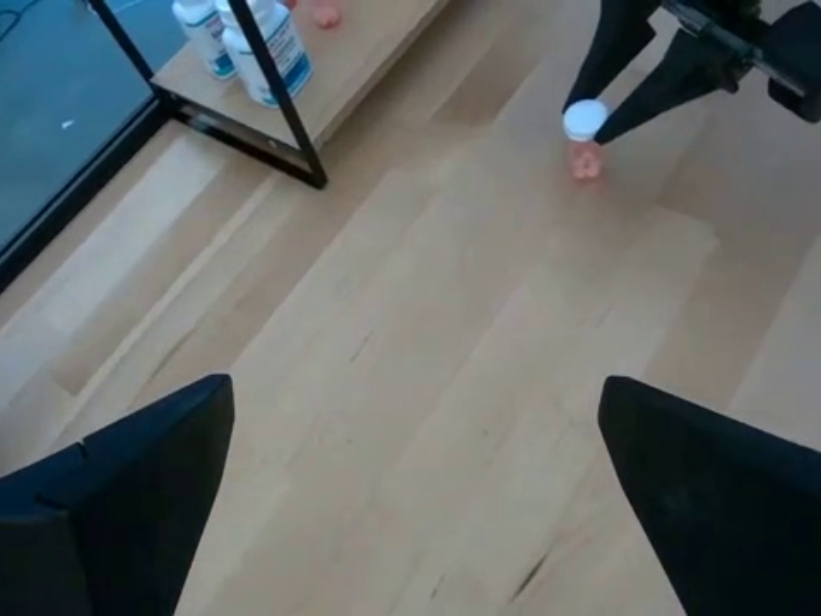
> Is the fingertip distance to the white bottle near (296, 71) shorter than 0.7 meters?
Yes
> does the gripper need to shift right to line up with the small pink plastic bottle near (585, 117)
Yes
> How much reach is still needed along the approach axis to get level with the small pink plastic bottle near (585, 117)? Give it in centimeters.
27.6 centimeters
